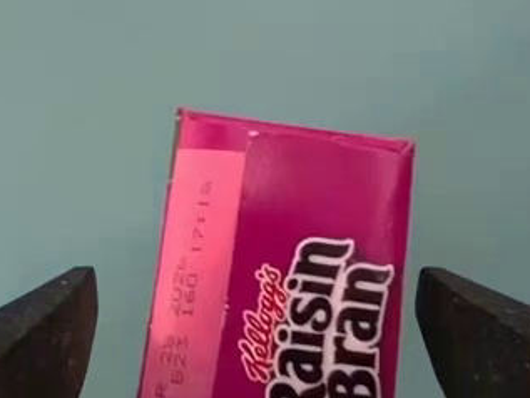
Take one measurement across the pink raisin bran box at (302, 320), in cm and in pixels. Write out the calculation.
Real size ≈ 3.8 cm
Endpoints: (154, 300), (398, 334)
Size in pixels = √((398 − 154)² + (334 − 300)²) = 246 px
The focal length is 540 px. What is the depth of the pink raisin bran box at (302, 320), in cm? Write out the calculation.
Depth = focal length × real size ÷ size in pixels = 540 × 3.8 ÷ 246 = 8.3 cm
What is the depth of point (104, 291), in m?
0.201
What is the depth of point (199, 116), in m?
0.092
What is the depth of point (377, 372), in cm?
8.3
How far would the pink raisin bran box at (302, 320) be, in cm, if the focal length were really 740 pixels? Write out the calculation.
Depth = focal length × real size ÷ size in pixels = 740 × 3.8 ÷ 246 = 11.4 cm
